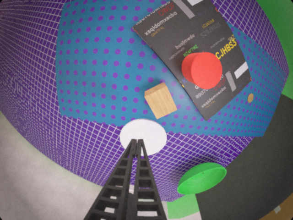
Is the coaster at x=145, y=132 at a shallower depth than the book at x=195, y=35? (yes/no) No.
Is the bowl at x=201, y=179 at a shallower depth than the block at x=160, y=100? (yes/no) No.
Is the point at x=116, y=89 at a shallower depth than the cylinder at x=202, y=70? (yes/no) No.
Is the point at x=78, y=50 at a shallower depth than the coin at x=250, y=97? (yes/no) Yes.
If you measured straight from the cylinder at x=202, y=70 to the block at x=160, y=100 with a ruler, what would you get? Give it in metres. Looks like 0.067 m.
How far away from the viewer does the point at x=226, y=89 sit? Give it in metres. It's about 0.148 m away.
